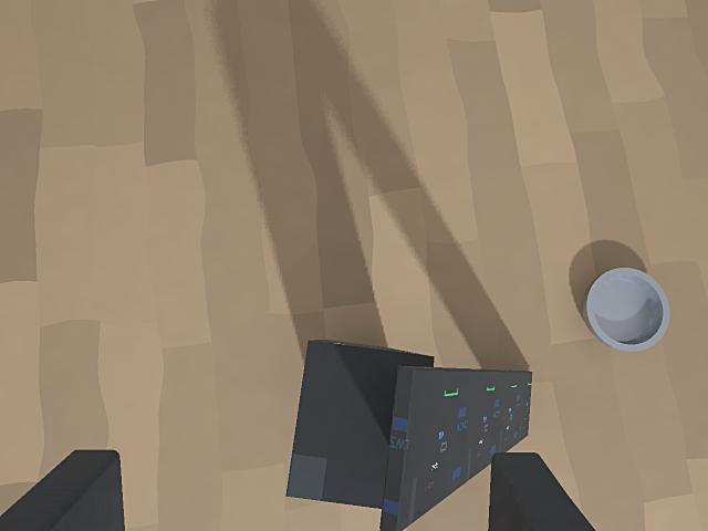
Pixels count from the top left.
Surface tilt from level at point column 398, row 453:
27 deg
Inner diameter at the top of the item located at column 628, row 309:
4.5 cm
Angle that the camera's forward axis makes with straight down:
9 deg
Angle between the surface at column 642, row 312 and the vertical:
90 deg
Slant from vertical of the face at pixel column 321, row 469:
90 deg
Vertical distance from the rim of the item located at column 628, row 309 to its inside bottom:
1.0 cm
